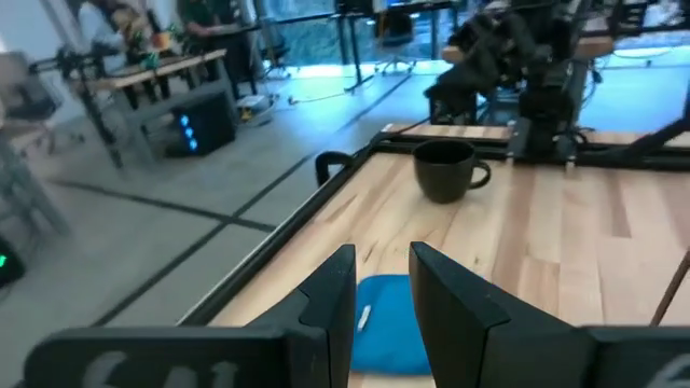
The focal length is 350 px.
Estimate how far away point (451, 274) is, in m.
0.081
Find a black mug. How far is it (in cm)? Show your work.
Position in the image: (439, 154)
Edges: (419, 183), (474, 152)
Span in pixels = √((474 − 419)² + (183 − 152)²) = 63 px
True span ≈ 11.2 cm
Distance from the camera = focal length × true span / span in pixels = 350 × 11.2 / 63 = 62.2 cm
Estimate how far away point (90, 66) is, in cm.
310.9
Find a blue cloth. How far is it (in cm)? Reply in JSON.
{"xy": [389, 354], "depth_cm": 37.7}
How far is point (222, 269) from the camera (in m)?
1.933
